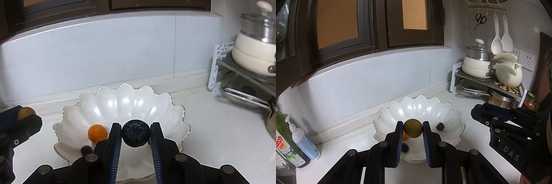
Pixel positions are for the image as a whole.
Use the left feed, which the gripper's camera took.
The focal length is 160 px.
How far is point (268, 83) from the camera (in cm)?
29.1
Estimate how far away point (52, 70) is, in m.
0.40
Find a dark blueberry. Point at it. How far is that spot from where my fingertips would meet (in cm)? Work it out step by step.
Where the fingertips would meet: at (136, 128), depth ≈ 12.9 cm
Dark blueberry: at (135, 133), depth ≈ 11.5 cm
Ahead = object depth − fingertip depth = 11.5 − 12.9 = -1.4 cm
Right of the fingertips ≈ -0.1 cm
Down from the fingertips ≈ 0.0 cm
Straight-line distance = √(ahead² + right² + down²) = √((-1.4)² + (-0.1)² + 0.0²) = 1.4 cm
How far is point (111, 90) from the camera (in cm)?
43.5
